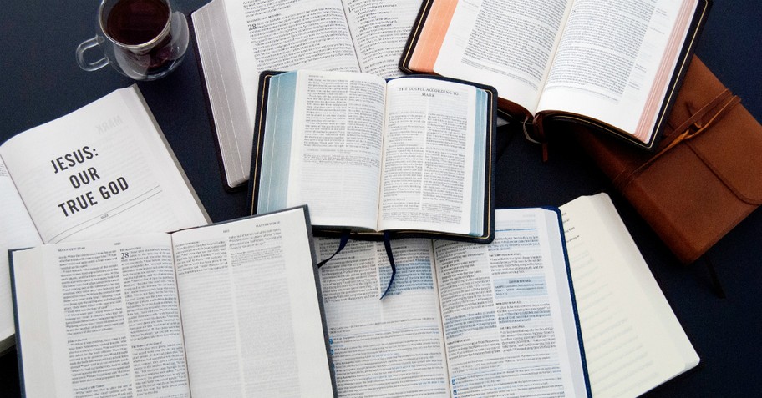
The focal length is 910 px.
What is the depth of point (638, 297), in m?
0.98
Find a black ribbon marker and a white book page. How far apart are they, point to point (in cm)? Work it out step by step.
Black ribbon marker: at (391, 260), depth ~ 96.9 cm
White book page: at (337, 148), depth ~ 97.0 cm
Offset across the image ~ 13.3 cm
Depth offset = 97.0 - 96.9 = 0.1 cm
Total distance = sqrt(offset across the image**2 + depth offset**2) = sqrt(13.3**2 + 0.1**2) = 13.3 cm
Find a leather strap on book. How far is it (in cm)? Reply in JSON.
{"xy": [687, 133], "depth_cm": 97.6}
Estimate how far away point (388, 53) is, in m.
1.04
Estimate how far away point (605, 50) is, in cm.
98.5
